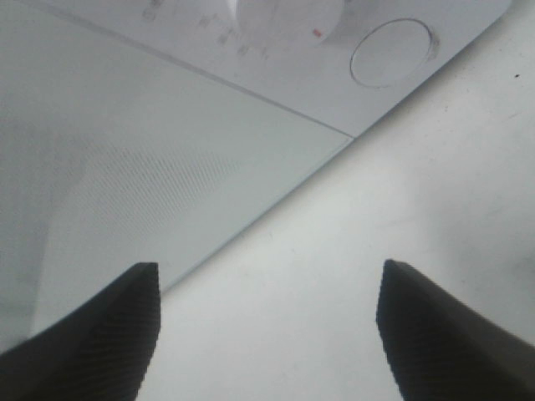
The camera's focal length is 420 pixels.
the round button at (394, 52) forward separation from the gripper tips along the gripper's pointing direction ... 7.6 centimeters
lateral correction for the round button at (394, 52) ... 5.3 centimeters to the right
